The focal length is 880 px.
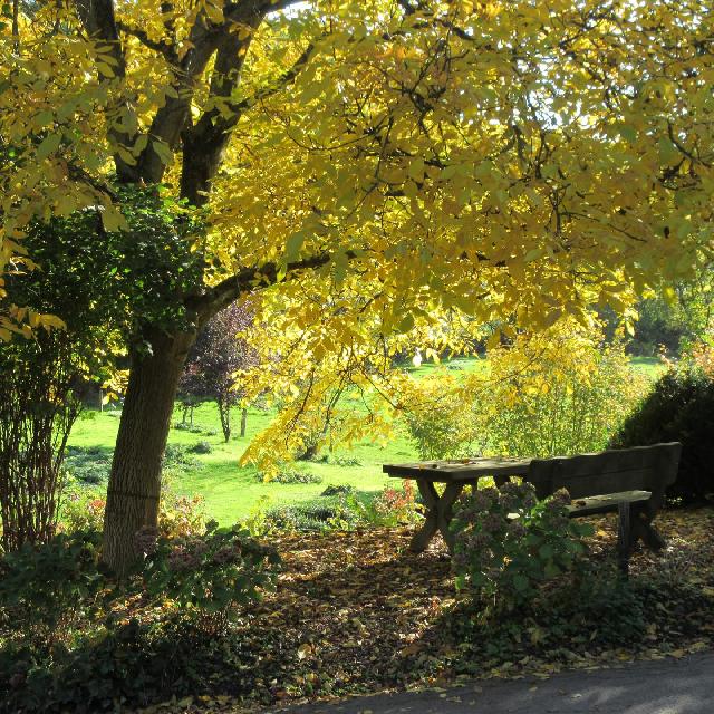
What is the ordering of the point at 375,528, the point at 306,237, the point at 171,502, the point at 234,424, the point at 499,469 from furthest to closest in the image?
the point at 234,424 > the point at 171,502 > the point at 375,528 > the point at 499,469 > the point at 306,237

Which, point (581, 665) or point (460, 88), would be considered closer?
point (460, 88)

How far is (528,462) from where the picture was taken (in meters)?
7.52

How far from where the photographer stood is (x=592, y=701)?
4.19 metres

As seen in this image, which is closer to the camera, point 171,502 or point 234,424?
point 171,502

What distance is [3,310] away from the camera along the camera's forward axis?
211 inches

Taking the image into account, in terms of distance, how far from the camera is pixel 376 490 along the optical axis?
657 inches

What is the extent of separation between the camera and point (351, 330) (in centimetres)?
644

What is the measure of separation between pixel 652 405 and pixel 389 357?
272 centimetres

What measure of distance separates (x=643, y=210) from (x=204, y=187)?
15.1 feet

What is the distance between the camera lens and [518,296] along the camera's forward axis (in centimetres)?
478

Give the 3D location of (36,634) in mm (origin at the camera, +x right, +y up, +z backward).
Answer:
(-1960, -1694, -5367)

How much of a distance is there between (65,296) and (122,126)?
243 centimetres

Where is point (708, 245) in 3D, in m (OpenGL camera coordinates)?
(1.66, 0.52, -4.15)

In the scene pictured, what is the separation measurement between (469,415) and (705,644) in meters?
8.65

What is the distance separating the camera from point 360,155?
4465mm

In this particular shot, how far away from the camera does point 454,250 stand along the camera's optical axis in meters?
4.32

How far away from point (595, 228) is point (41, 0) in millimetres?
4829

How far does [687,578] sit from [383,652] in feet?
7.16

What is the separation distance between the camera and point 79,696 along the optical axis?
4.59 meters

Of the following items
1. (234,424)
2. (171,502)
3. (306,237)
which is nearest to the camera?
(306,237)

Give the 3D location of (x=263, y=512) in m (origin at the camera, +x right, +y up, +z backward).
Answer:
(-1.18, -1.97, -11.13)

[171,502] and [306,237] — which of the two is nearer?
[306,237]
